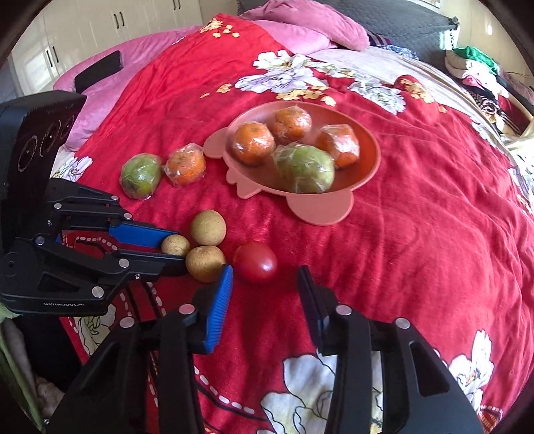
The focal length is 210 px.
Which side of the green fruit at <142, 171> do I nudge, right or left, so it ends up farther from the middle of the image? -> right
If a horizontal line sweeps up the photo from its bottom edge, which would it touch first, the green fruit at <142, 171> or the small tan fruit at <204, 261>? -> the small tan fruit
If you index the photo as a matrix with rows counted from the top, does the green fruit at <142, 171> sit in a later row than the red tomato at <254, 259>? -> no
